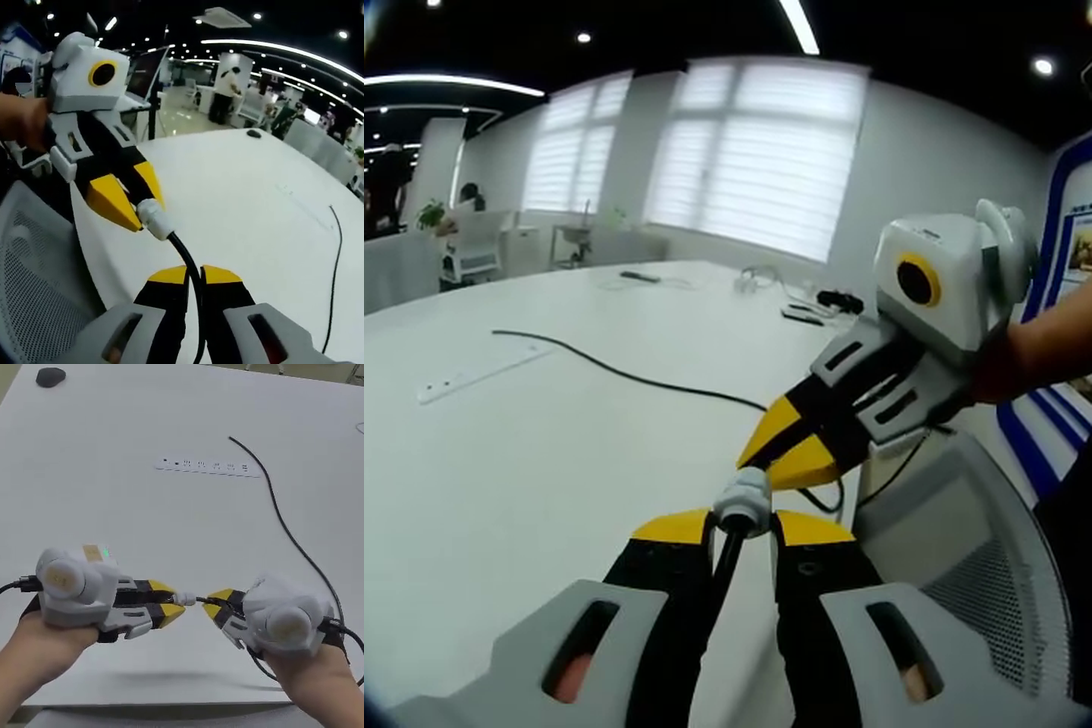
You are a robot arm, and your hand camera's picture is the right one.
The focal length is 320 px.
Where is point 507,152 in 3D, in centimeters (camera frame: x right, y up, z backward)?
(-379.4, 358.3, -357.5)

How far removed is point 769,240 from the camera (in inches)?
95.41

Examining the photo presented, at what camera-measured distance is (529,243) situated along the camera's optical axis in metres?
2.890

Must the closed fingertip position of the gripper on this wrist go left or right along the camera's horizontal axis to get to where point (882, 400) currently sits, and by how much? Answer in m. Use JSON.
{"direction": "right", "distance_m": 0.075}

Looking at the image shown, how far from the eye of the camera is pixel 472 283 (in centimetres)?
217.9

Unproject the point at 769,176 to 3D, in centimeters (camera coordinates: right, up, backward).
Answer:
(32.2, 151.1, -225.9)

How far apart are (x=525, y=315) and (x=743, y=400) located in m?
0.578

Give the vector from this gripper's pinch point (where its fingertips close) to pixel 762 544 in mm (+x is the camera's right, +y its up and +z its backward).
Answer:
(25, -124, -172)

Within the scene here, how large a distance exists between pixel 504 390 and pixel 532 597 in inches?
13.18

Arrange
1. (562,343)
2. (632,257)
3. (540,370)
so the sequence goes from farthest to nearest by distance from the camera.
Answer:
1. (632,257)
2. (562,343)
3. (540,370)

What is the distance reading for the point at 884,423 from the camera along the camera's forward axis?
0.150 meters

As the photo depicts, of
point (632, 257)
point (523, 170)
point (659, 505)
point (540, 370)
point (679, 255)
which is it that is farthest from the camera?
point (523, 170)

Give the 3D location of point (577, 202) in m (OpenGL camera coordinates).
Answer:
(-1.809, 1.915, -3.169)

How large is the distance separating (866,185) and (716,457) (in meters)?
2.326

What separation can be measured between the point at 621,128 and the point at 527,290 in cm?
300.3

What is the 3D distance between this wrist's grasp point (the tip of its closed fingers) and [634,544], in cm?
5.0

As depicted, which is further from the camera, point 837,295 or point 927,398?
point 837,295

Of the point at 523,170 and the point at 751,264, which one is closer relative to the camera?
the point at 751,264

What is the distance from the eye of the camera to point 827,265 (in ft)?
7.357

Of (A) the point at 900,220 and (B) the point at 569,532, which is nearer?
(A) the point at 900,220

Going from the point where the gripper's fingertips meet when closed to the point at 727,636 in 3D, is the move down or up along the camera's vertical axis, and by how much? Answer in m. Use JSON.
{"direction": "down", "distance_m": 0.161}

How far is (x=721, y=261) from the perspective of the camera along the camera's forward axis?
8.542 ft

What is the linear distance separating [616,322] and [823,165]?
2.165m

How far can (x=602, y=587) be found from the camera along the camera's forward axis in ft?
0.193

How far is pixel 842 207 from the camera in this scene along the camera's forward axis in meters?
2.066

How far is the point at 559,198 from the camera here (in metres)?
3.274

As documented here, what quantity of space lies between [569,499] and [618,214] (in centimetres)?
332.6
